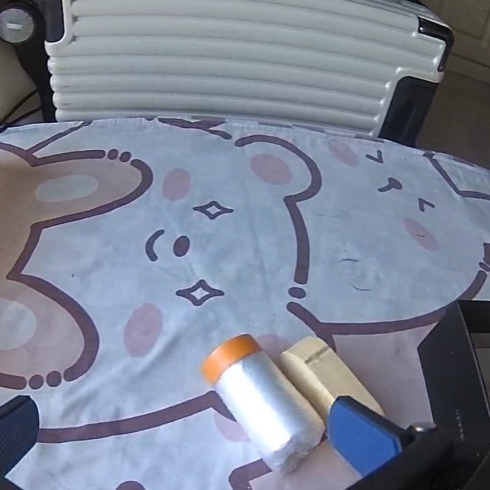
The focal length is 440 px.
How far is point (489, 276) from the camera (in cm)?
39.2
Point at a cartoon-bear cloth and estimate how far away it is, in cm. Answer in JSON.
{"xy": [125, 233], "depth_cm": 40.7}
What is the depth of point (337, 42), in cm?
42.0
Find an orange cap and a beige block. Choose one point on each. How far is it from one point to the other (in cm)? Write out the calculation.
Orange cap: pixel (230, 356), depth ≈ 29.0 cm
Beige block: pixel (326, 380), depth ≈ 27.7 cm
Gap across the image ≈ 6.5 cm
Depth gap = 29.0 − 27.7 = 1.3 cm
Total distance = √(gap across the image² + depth gap²) = √(6.5² + 1.3²) = 6.6 cm
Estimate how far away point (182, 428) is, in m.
0.300
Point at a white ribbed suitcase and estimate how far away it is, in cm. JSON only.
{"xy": [214, 62], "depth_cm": 45.6}
